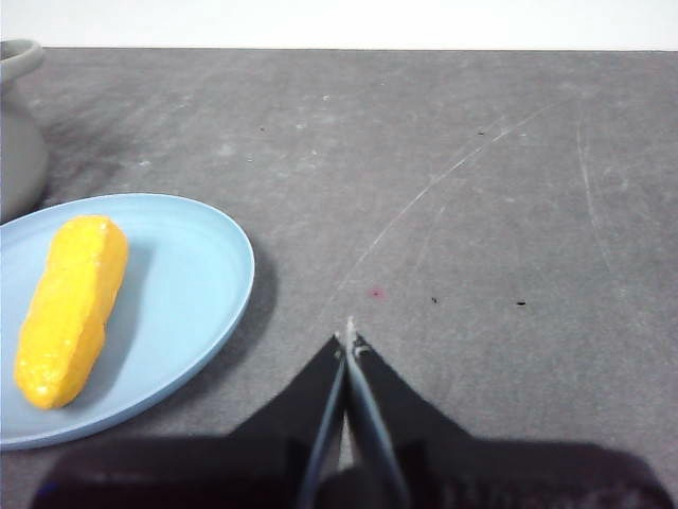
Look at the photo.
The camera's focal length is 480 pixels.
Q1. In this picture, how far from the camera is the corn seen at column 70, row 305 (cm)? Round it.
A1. It's 24 cm away.

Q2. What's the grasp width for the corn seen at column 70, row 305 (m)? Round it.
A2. Somewhere near 0.04 m.

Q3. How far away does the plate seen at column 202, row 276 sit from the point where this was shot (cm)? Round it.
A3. I'd estimate 31 cm.

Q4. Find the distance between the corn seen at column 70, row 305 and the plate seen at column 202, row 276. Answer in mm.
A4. Roughly 82 mm.

